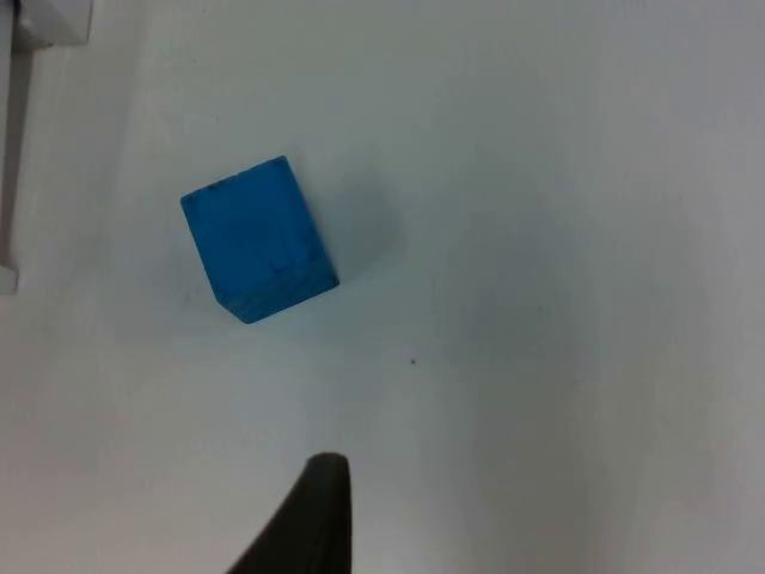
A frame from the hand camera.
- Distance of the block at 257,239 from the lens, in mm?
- Approximately 303 mm
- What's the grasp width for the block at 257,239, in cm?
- Approximately 4.9 cm
